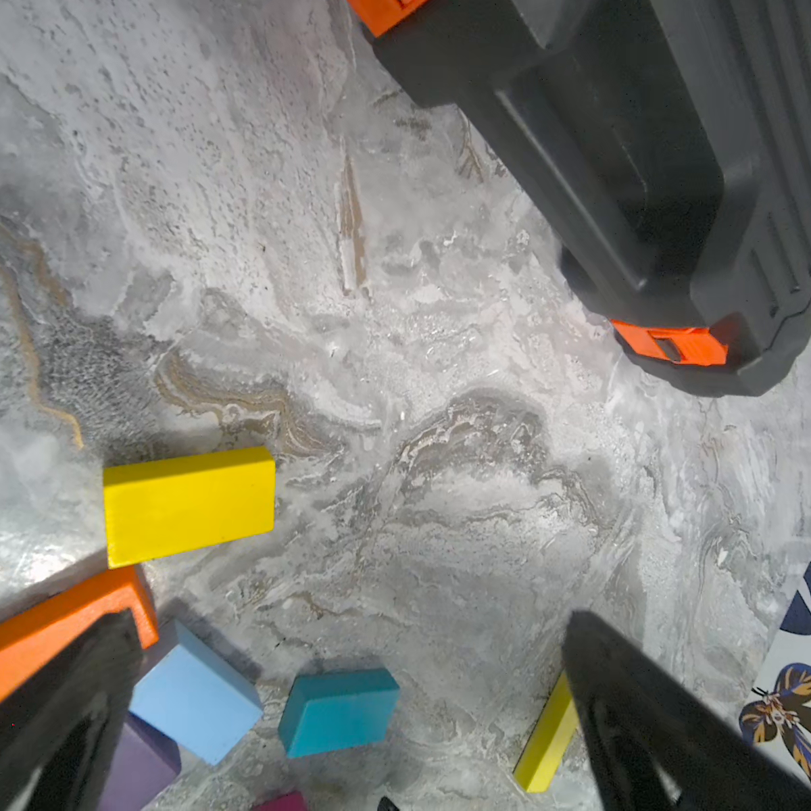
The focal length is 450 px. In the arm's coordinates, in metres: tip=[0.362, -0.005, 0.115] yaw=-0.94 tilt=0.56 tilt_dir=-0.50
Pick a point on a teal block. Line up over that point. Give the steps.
Teal block: at (340, 707)
Where the gripper would land: (233, 476)
Offset right in the image: about 0.047 m
Offset up in the image: about -0.127 m
Image right, in the arm's axes = (cos(yaw), sin(yaw)) = (cos(-0.94), sin(-0.94)) = (0.590, -0.808)
Image up, in the arm's axes = (-sin(yaw), cos(yaw)) = (0.808, 0.590)
Move = offset right * image right + offset up * image up = 0.047 * (0.590, -0.808) + (-0.127) * (0.808, 0.590) = (-0.075, -0.113) m
New position = tip + move = (0.362, -0.005) + (-0.075, -0.113) = (0.287, -0.118) m
Length of the move = sqrt((-0.075)^2 + (-0.113)^2) = 0.136 m
Lined up before moving (within 0.02 m)? 0.136 >= 0.02, so no
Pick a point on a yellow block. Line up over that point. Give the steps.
Yellow block: at (192, 502)
Where the gripper would land: (233, 476)
Offset right in the image: about -0.016 m
Offset up in the image: about -0.006 m
Image right, in the arm's axes = (cos(yaw), sin(yaw)) = (cos(-0.94), sin(-0.94)) = (0.590, -0.808)
Image up, in the arm's axes = (-sin(yaw), cos(yaw)) = (0.808, 0.590)
Move = offset right * image right + offset up * image up = -0.016 * (0.590, -0.808) + (-0.006) * (0.808, 0.590) = (-0.014, 0.009) m
New position = tip + move = (0.362, -0.005) + (-0.014, 0.009) = (0.348, 0.004) m
Length of the move = sqrt((-0.014)^2 + 0.009^2) = 0.017 m
Lined up before moving (within 0.02 m)? 0.017 < 0.02, so yes
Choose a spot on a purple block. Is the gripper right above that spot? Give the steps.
Purple block: at (146, 755)
Where the gripper would land: (233, 476)
Offset right in the image: about -0.039 m
Offset up in the image: about -0.103 m
Image right, in the arm's axes = (cos(yaw), sin(yaw)) = (cos(-0.94), sin(-0.94)) = (0.590, -0.808)
Image up, in the arm's axes = (-sin(yaw), cos(yaw)) = (0.808, 0.590)
Move = offset right * image right + offset up * image up = -0.039 * (0.590, -0.808) + (-0.103) * (0.808, 0.590) = (-0.106, -0.029) m
New position = tip + move = (0.362, -0.005) + (-0.106, -0.029) = (0.256, -0.034) m
Length of the move = sqrt((-0.106)^2 + (-0.029)^2) = 0.110 m
Lined up (within 0.02 m)? 0.110 >= 0.02, so no
